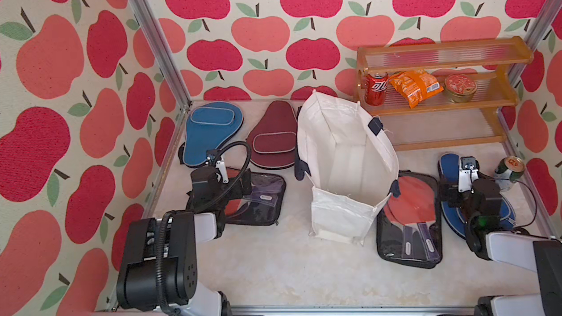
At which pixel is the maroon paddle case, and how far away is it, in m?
(273, 136), 1.067 m
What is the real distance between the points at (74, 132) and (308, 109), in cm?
54.2
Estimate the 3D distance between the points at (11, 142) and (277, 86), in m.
0.783
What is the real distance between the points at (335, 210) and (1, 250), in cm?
61.8
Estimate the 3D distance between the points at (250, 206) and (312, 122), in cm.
30.5
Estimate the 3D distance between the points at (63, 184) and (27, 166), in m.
0.092
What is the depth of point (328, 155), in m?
1.042
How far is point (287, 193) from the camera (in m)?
0.995
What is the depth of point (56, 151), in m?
0.663
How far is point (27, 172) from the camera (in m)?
0.606
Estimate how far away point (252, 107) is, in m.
1.220
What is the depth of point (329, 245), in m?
0.895
